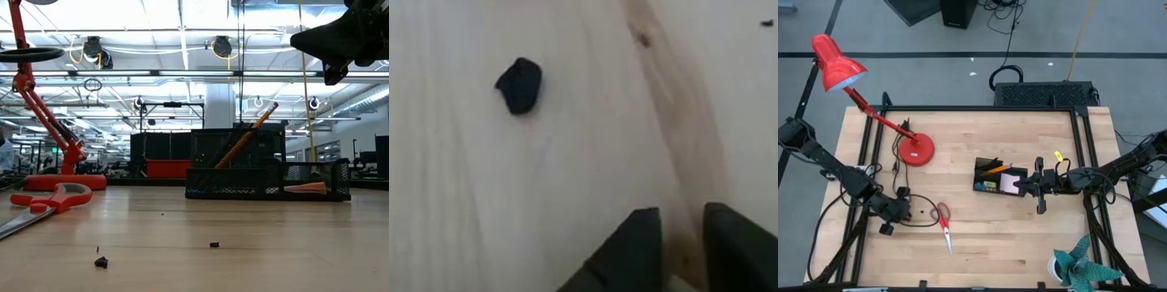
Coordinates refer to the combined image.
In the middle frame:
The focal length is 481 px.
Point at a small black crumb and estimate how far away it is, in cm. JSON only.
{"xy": [519, 86], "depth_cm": 10.4}
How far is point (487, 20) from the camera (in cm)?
10.8
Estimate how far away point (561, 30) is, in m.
0.108
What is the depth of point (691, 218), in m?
0.102
